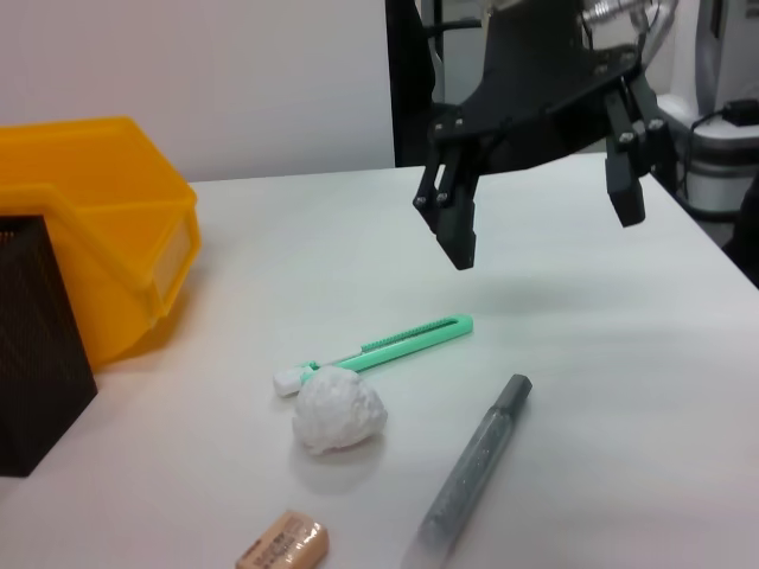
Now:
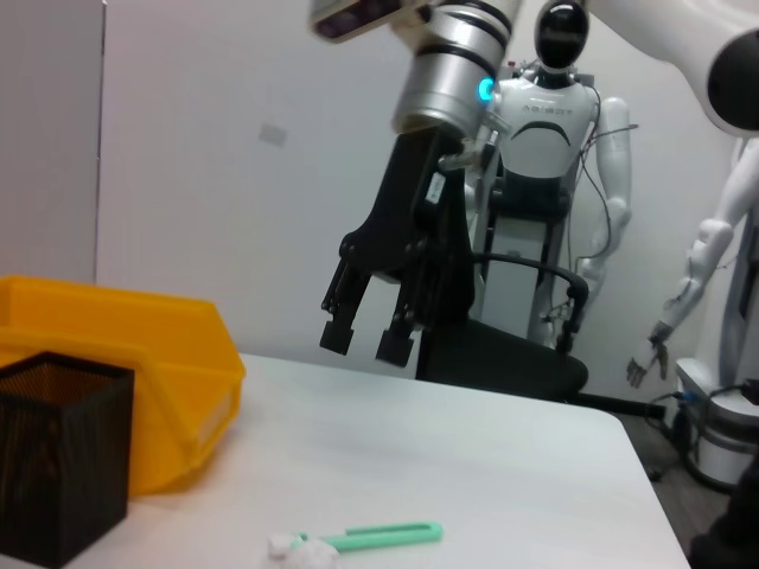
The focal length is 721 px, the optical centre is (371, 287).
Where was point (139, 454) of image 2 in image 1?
[88, 318]
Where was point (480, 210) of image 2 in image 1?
out of view
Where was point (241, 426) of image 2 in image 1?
[210, 260]
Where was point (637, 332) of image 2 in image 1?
hidden
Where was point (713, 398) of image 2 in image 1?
[695, 130]
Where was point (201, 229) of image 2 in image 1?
[99, 42]
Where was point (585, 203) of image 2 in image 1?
out of view
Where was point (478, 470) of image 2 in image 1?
[493, 247]
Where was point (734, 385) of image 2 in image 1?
[715, 112]
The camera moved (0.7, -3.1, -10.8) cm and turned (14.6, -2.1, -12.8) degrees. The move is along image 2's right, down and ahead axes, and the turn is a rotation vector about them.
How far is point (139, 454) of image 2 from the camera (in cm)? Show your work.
In image 1: (88, 318)
Lens distortion: small
With the camera's turn undone = (88, 318) rotated by (-14.6, 2.1, 12.8) degrees = (89, 441)
Parallax in x = 89 - 139 = -50 px
Pixels from centre = 89 - 371 = -282 px
Depth = (focal length · move right - pixels from centre · move ahead) / parallax = (721 · 0.7 - (-282) · (-10.8)) / (-50) = (504.7 - 3045.6) / (-50) = -2540.9 / (-50) = 50.8 cm
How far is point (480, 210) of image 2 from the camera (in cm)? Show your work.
In image 1: out of view, so can't triangulate
Estimated depth ≈ 258.5 cm
